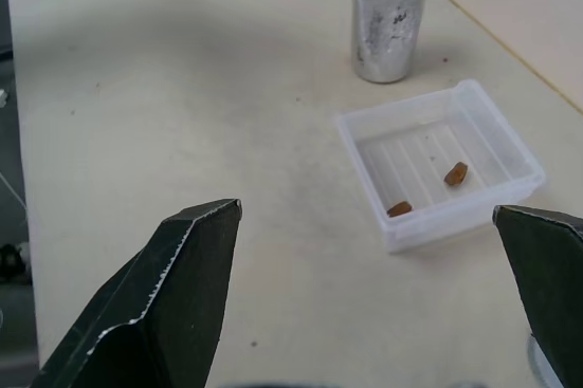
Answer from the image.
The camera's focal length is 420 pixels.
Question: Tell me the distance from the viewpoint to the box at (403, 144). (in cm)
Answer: 30.4 cm

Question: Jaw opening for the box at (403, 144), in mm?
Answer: 115 mm

